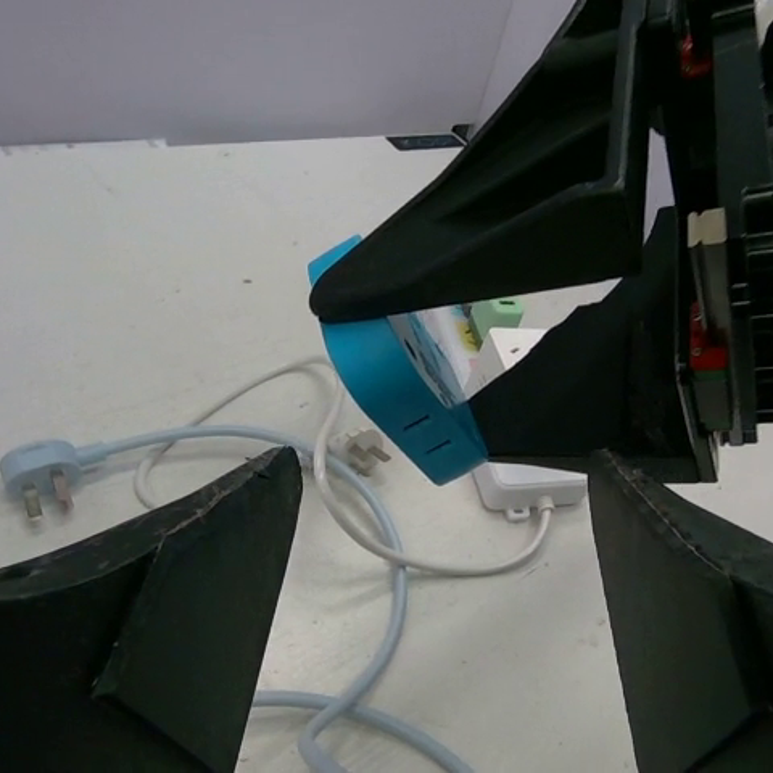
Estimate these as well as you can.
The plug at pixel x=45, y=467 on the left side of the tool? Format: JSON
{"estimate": true}
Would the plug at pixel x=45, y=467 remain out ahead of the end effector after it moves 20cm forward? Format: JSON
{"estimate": false}
